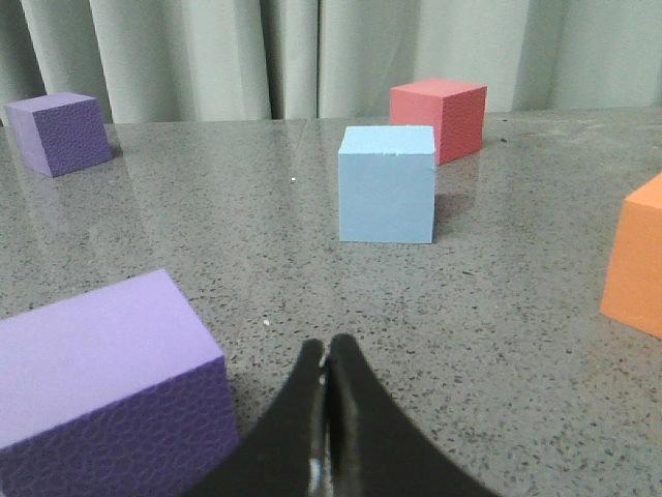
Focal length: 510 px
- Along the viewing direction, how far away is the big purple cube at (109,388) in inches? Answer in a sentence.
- Measured from the camera, the big purple cube at (109,388) is 5.5 in away.
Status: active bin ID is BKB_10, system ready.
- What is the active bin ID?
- The active bin ID is BKB_10.
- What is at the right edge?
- An orange block
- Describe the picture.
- Several coloured blocks in purple, blue, red and orange sit on a speckled grey surface in front of a pale curtain, with a dark gripper at the bottom.
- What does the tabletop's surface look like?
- It is grey with fine, light and dark speckles.
